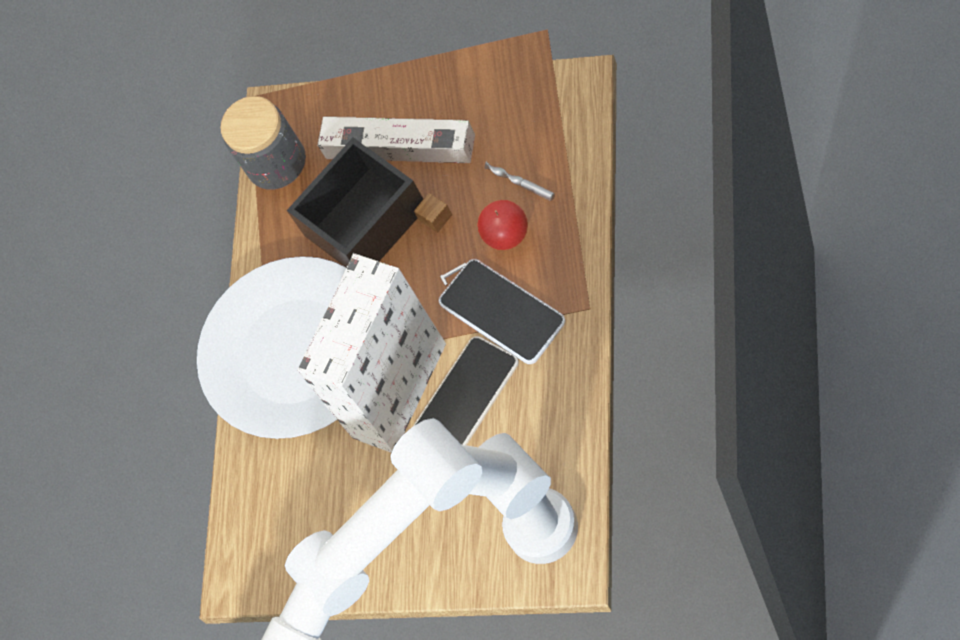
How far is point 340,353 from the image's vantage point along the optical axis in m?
2.393

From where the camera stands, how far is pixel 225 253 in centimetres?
352.4

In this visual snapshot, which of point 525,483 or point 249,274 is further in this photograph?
point 249,274

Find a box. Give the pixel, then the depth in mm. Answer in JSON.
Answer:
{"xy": [372, 353], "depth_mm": 2427}

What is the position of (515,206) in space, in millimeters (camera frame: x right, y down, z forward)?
(45, -142, 2624)

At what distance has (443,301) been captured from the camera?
8.659 ft

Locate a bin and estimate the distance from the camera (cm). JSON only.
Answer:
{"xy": [357, 205], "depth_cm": 273.0}

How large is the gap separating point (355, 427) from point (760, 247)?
542 millimetres

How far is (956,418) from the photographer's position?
3117 mm

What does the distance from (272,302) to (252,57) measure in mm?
1075

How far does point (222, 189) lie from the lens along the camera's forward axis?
11.732ft

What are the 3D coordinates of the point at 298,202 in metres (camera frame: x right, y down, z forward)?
(-0.231, -0.150, 2.667)

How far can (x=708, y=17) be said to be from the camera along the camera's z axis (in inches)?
137.42

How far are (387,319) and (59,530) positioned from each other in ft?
3.813

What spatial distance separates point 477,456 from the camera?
2.217 meters

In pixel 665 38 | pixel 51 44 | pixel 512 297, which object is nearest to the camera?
pixel 512 297

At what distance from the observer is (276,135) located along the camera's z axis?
2.681 meters

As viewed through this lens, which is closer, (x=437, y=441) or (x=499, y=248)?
(x=437, y=441)

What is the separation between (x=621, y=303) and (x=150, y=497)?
82.0 centimetres
